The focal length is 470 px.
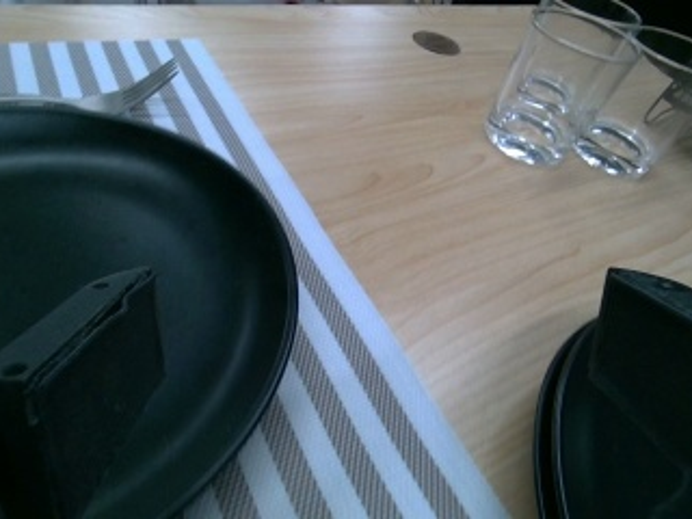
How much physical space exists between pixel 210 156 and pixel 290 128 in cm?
9.1

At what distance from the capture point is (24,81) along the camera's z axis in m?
0.282

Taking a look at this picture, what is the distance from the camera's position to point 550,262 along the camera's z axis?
0.275 meters

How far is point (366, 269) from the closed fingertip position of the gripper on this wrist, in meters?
0.127

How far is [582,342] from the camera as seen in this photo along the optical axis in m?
0.189

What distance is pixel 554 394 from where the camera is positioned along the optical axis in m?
0.173

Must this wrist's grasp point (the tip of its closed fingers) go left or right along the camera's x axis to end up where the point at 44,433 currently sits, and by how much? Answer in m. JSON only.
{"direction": "left", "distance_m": 0.045}

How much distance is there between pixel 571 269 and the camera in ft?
0.903

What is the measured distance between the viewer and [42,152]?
22.2cm

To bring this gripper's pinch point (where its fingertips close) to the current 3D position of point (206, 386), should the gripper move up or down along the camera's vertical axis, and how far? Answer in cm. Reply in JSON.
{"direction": "down", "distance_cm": 3.8}

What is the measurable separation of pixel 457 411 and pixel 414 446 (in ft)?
0.086

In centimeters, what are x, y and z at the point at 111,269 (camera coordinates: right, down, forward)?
(-10.0, 0.4, 19.7)

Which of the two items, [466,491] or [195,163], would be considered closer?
[466,491]

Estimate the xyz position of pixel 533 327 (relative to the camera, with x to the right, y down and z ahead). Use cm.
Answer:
(9.4, 3.4, 23.9)

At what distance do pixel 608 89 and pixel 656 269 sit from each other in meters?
0.117

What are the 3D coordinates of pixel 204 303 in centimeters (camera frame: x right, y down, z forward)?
(-5.9, 1.9, 19.5)

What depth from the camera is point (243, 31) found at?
15.25 inches

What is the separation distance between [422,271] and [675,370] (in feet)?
0.569

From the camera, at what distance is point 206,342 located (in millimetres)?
183

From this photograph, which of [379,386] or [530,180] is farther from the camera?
[530,180]

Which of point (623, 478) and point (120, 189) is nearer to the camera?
point (623, 478)

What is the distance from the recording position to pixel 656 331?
7.9 centimetres

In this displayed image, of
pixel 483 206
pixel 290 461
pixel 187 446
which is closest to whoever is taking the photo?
pixel 187 446

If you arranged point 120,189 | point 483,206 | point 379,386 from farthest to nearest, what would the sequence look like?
point 483,206 → point 120,189 → point 379,386

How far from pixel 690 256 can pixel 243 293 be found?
292 millimetres

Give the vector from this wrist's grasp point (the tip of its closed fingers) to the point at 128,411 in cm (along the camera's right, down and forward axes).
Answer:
(-4.4, 1.9, -3.4)

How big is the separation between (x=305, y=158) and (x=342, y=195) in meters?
0.037
